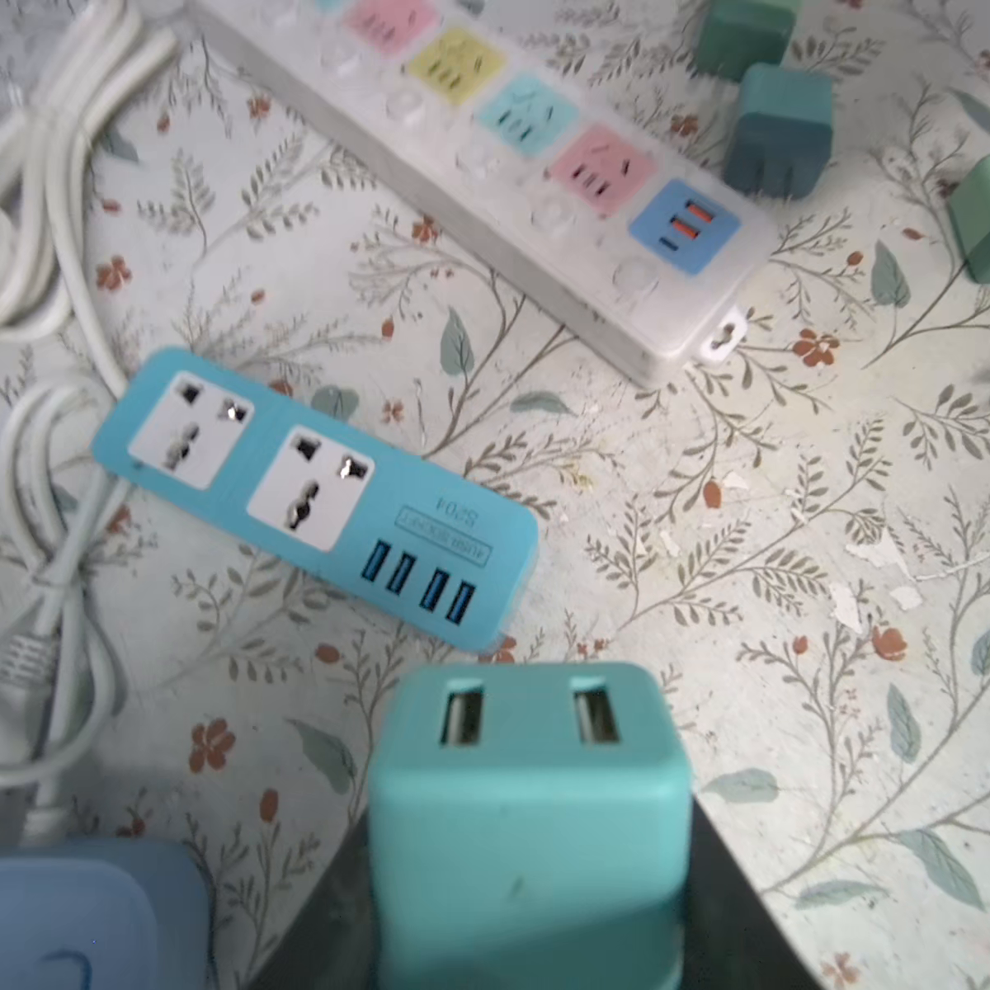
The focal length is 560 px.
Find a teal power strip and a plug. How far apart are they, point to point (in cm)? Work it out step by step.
Teal power strip: pixel (341, 503), depth ≈ 19.0 cm
Plug: pixel (529, 775), depth ≈ 6.6 cm
Gap in the image plane ≈ 7.0 cm
Depth gap = 19.0 - 6.6 = 12.4 cm
Straight-line distance = sqrt(gap in the image plane^2 + depth gap^2) = sqrt(7.0^2 + 12.4^2) = 14.2 cm
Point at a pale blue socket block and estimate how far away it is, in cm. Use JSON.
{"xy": [529, 115], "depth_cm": 23.9}
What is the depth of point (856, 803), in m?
0.190
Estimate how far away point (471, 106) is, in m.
0.240
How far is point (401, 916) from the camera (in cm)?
6.9
